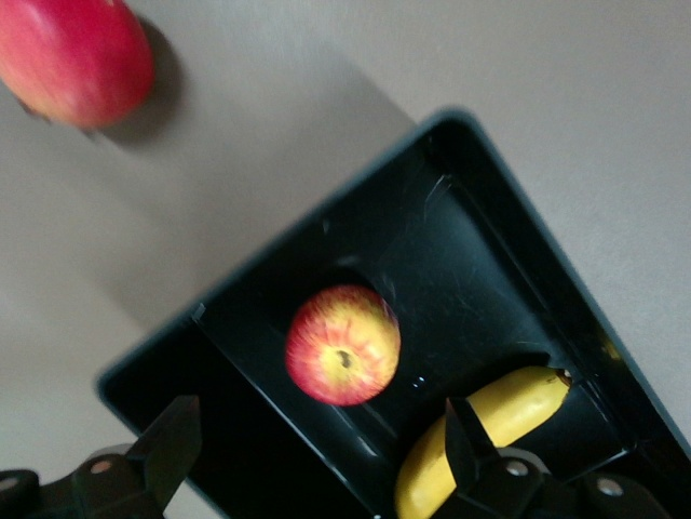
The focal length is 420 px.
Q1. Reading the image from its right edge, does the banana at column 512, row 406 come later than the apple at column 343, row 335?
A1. No.

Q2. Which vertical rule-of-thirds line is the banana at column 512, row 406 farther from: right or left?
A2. Left.

